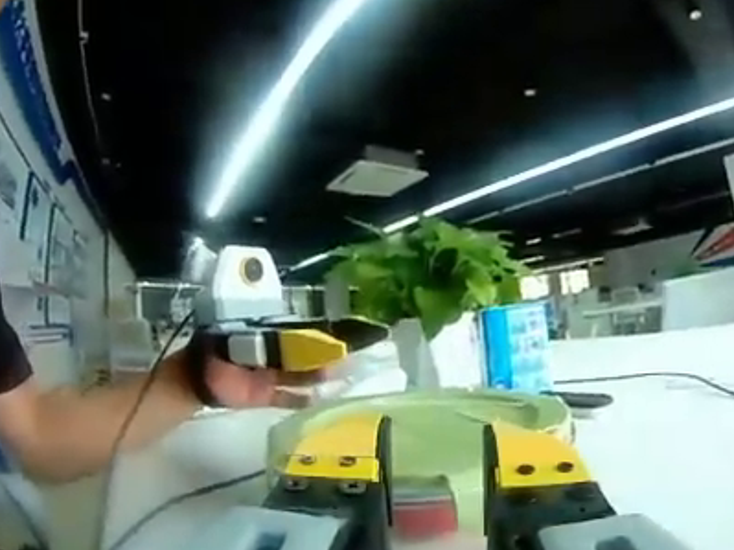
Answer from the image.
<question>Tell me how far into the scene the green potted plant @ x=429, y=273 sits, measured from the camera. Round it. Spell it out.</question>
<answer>sixty-six centimetres</answer>
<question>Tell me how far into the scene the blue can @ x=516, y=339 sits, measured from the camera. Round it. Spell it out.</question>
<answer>fifty-two centimetres</answer>
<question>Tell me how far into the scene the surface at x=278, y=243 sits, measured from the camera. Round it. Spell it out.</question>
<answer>six hundred twelve centimetres</answer>
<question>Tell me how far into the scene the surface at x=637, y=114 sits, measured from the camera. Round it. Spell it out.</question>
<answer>two hundred eighty-five centimetres</answer>
